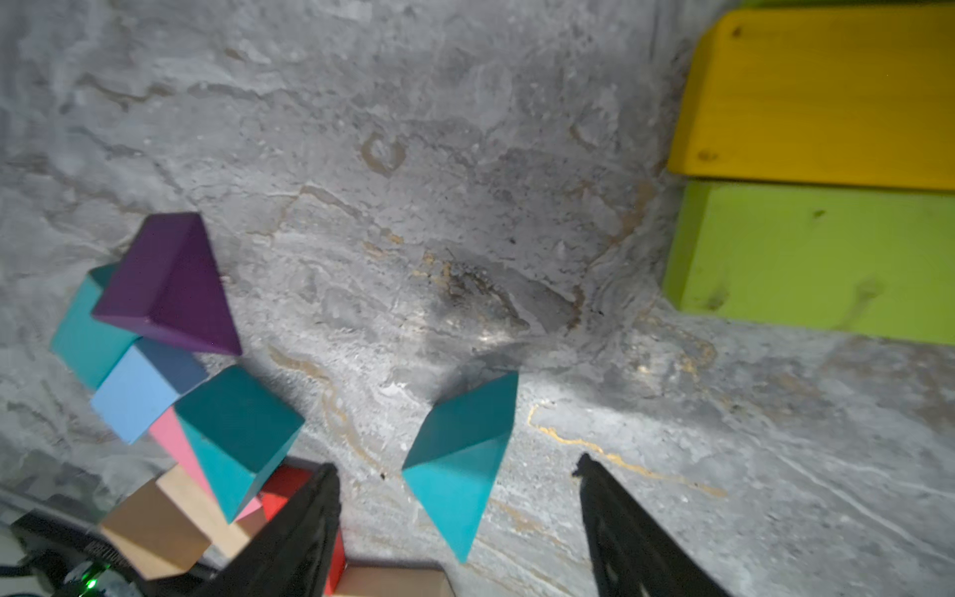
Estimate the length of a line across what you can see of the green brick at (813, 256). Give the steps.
Physical span ≈ 3.1 cm
Edges: (808, 327), (819, 186)
Span in pixels = sqrt((819 - 808)^2 + (327 - 186)^2) = 141 px
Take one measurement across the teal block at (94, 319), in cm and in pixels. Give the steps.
Physical span ≈ 3.1 cm
Edges: (72, 302), (129, 346)
Span in pixels = sqrt((129 - 72)^2 + (346 - 302)^2) = 72 px
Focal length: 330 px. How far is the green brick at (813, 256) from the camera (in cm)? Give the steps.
Depth = focal length * physical span / span in pixels = 330 * 3.1 / 141 = 7.3 cm
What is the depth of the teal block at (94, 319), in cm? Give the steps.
Depth = focal length * physical span / span in pixels = 330 * 3.1 / 72 = 14.2 cm
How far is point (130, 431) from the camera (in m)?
0.159
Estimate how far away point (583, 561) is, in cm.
13.8
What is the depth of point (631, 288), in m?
0.102
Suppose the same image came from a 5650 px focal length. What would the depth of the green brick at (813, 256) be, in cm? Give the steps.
Depth = focal length * physical span / span in pixels = 5650 * 3.1 / 141 = 124.2 cm
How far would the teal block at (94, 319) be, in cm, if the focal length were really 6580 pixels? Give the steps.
Depth = focal length * physical span / span in pixels = 6580 * 3.1 / 72 = 283.3 cm
